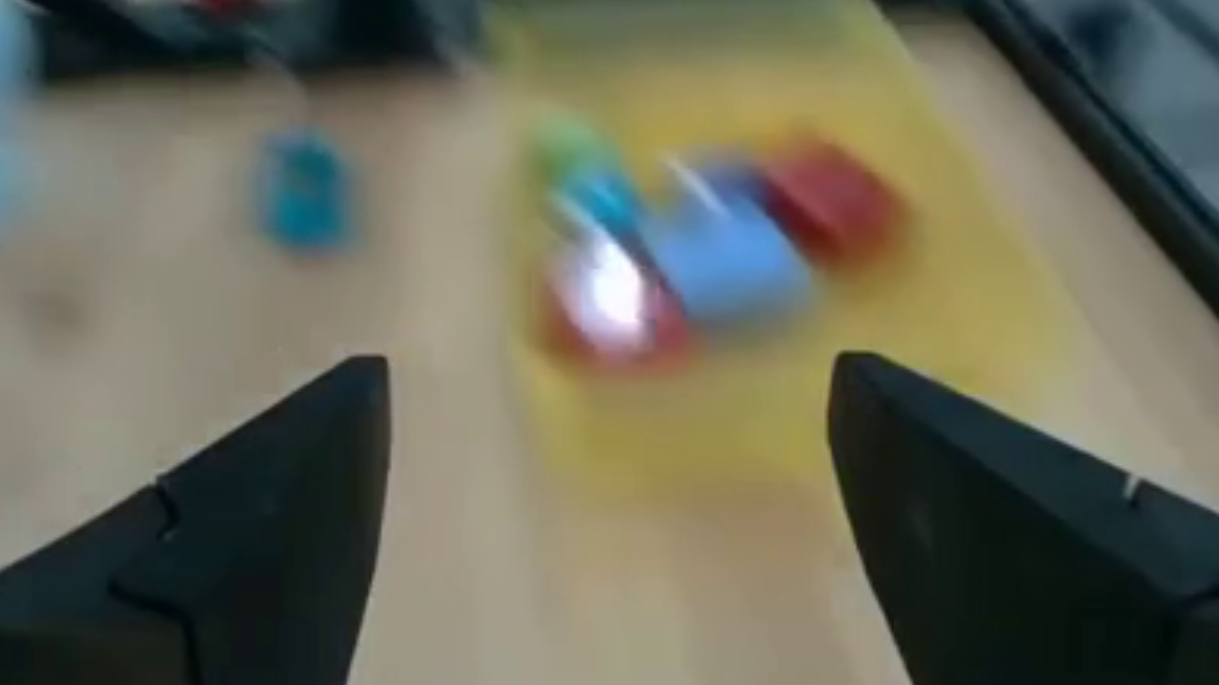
For the blue block at (723, 251), the width is 0.056 m.
Taking depth into account, the red block at (832, 204) and the blue block at (723, 251) are 0.060 m apart.
The picture puts the yellow tray at (736, 60) at a depth of 0.551 m.
